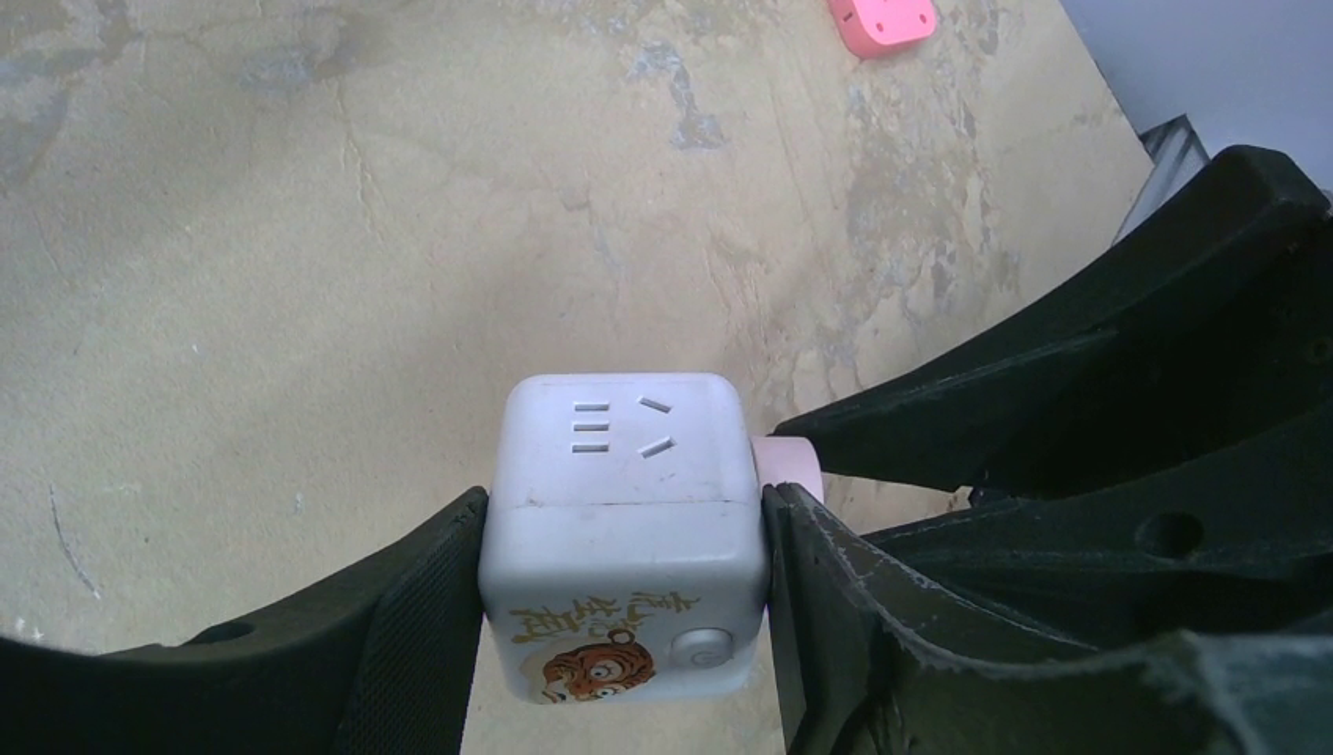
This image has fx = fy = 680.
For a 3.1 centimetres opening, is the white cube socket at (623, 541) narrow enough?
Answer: No.
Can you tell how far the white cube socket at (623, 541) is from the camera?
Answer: Around 12.6 centimetres.
